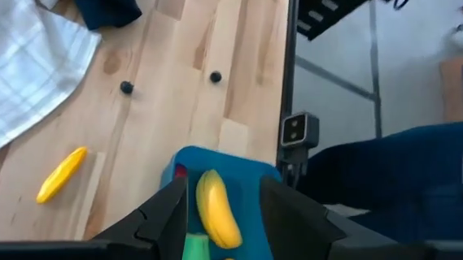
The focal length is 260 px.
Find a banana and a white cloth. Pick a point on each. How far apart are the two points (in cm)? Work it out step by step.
Banana: at (220, 223), depth ≈ 29.2 cm
White cloth: at (19, 51), depth ≈ 27.2 cm
Difference in the image plane ≈ 28.0 cm
Depth difference = 29.2 - 27.2 = 2.0 cm
Total distance = √(difference in the image plane² + depth difference²) = √(28.0² + 2.0²) = 28.1 cm
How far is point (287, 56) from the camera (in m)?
0.446
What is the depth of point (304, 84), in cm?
169.2
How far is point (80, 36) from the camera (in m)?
0.305
